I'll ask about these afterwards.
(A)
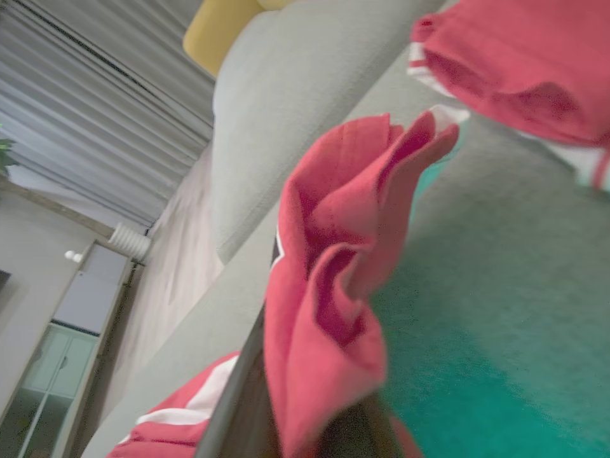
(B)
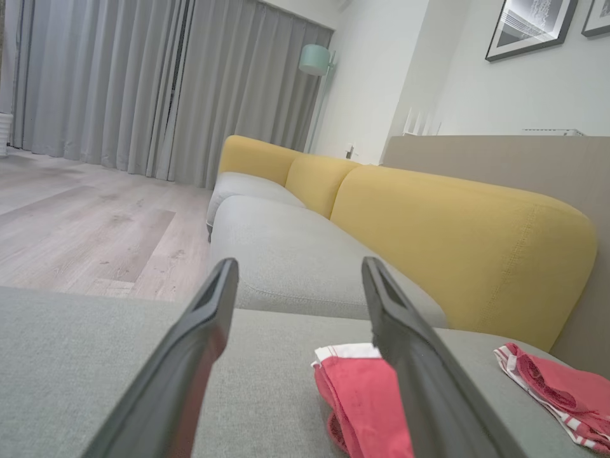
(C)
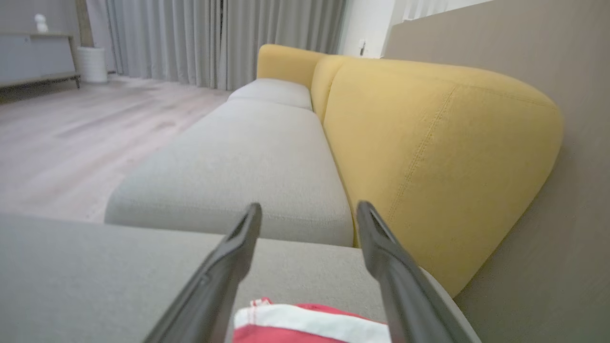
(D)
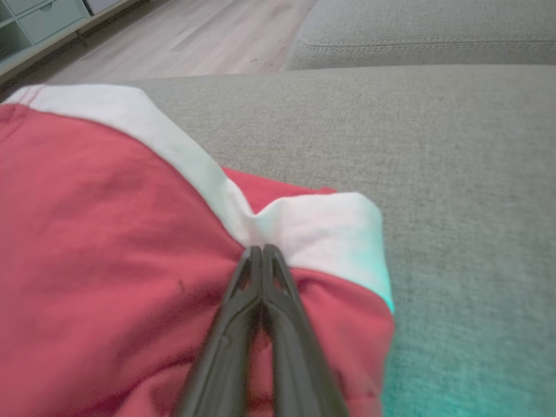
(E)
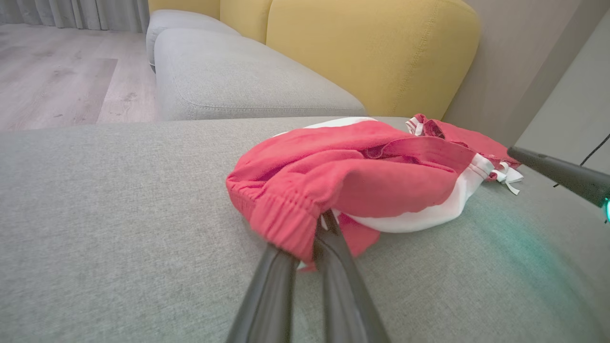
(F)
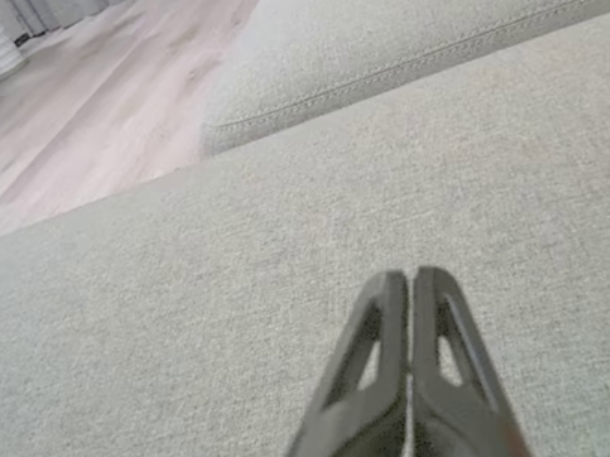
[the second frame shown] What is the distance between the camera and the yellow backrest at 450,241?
around 2.9 ft

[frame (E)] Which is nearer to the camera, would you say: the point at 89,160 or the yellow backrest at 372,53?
the point at 89,160

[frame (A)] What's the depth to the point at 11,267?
around 7.4 ft

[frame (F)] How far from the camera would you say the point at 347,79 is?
around 2.0 ft

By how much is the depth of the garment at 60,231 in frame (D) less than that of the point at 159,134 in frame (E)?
0.7 ft

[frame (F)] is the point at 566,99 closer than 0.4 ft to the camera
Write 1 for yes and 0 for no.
0

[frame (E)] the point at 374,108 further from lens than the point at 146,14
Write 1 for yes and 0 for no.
0

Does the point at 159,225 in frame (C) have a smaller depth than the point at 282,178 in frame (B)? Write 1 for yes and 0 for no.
1

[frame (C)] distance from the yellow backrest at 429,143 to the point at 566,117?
around 1.0 ft

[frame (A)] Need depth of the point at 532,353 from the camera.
around 0.3 ft

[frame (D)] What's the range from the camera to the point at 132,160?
around 0.3 ft

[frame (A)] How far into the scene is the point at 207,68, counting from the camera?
around 8.0 ft

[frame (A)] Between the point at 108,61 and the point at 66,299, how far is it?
around 7.2 ft

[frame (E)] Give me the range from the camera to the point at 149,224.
around 0.5 ft

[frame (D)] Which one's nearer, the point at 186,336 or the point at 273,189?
the point at 186,336

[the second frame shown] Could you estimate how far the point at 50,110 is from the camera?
around 9.6 ft

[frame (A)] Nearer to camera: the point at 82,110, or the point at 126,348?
the point at 126,348

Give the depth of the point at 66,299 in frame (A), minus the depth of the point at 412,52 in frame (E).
4.7 ft

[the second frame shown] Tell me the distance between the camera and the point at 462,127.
around 5.8 ft

